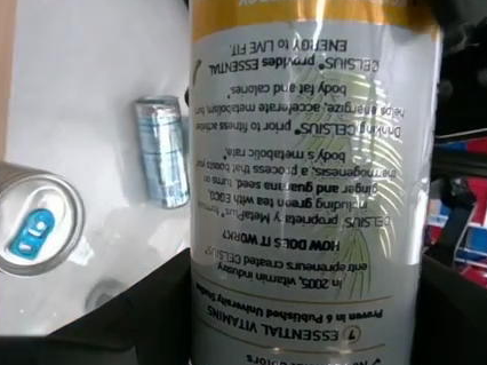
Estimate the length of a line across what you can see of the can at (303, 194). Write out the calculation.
Real span ≈ 5.0 cm
Endpoints: (194, 194), (426, 194)
Apparent span = 426 - 194 = 232 px
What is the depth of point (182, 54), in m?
0.498
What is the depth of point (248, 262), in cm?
7.2
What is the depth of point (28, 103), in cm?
33.6
